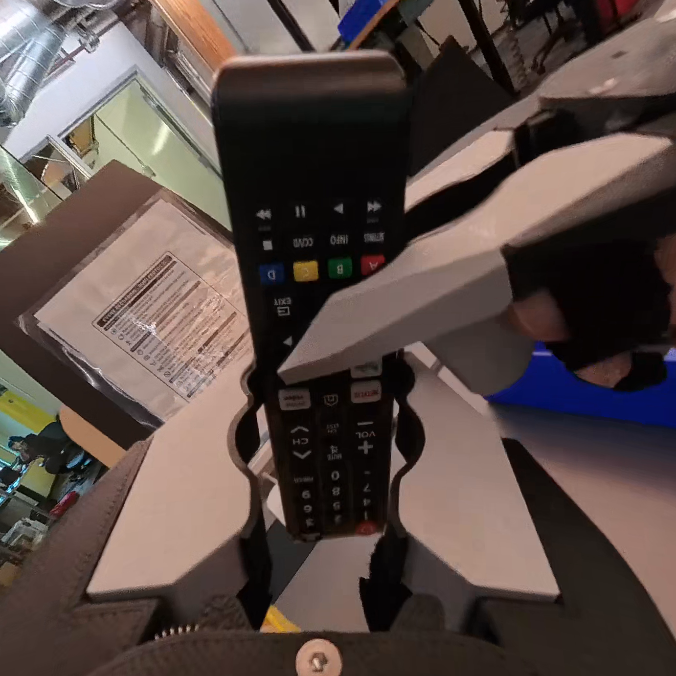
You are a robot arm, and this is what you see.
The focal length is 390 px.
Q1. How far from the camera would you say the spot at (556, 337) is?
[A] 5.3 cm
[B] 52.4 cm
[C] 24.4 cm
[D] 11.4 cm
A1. [D] 11.4 cm

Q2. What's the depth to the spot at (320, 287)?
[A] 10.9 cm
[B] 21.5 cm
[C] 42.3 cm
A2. [A] 10.9 cm

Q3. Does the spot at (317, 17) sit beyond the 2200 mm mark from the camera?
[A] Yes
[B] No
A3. [A] Yes

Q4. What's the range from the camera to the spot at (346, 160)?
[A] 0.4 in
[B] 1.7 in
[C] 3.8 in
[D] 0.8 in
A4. [C] 3.8 in

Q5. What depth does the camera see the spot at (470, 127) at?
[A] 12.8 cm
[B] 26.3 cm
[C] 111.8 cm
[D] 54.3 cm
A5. [C] 111.8 cm

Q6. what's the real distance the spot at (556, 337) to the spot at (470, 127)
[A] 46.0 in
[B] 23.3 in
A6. [A] 46.0 in

